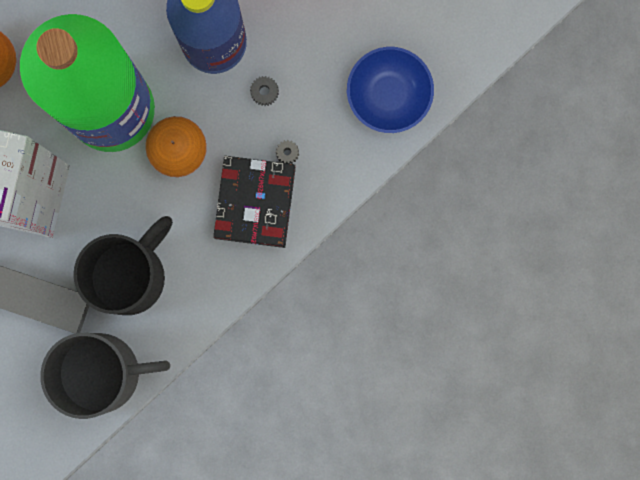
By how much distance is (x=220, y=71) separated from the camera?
1.47 m

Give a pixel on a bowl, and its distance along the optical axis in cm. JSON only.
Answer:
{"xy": [390, 89], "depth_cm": 147.0}

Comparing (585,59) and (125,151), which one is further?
(585,59)

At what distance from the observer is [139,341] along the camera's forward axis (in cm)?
145.7

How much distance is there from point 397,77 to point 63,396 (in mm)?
454

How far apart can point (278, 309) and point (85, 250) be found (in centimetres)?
85.1

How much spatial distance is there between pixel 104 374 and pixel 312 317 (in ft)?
2.52

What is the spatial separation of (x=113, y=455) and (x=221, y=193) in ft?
2.80

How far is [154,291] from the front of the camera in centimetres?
139.8

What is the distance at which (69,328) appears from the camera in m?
1.44

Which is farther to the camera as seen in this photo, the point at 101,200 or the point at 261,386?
the point at 261,386

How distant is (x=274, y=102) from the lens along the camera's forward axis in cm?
147.3

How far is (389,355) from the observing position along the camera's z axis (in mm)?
2190

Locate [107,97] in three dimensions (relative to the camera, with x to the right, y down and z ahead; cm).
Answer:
(-17.8, -11.9, 123.4)

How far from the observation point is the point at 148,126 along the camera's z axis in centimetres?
145.9

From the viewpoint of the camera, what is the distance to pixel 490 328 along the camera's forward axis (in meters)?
2.19

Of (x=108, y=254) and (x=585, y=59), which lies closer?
(x=108, y=254)

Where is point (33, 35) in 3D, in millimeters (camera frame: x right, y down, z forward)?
(-240, -171, 1232)

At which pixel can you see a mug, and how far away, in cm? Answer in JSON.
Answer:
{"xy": [122, 271], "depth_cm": 145.8}
